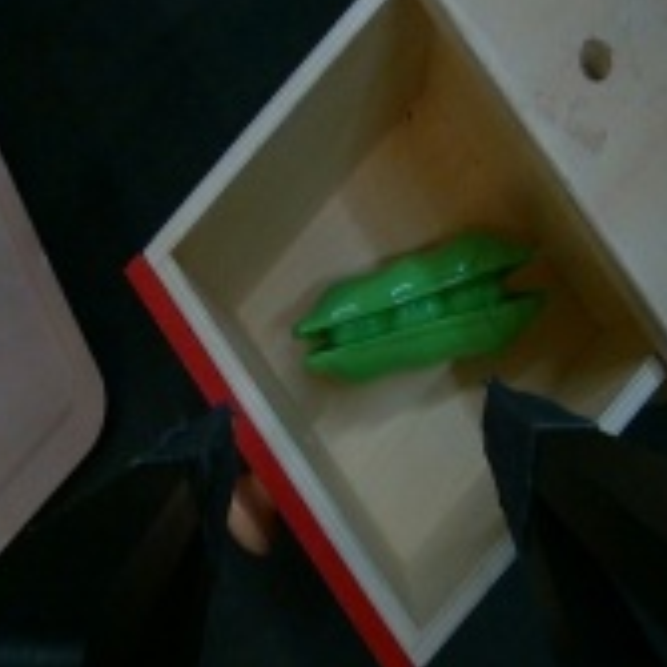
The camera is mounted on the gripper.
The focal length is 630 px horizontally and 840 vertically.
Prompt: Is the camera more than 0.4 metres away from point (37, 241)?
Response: no

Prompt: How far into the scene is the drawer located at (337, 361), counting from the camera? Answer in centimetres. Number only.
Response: 23.1

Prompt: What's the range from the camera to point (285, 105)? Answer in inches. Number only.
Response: 6.9

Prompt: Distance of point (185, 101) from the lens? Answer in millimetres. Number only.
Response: 284

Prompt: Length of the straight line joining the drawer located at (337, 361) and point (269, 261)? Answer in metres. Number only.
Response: 0.050

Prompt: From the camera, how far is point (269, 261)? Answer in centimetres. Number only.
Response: 25.9

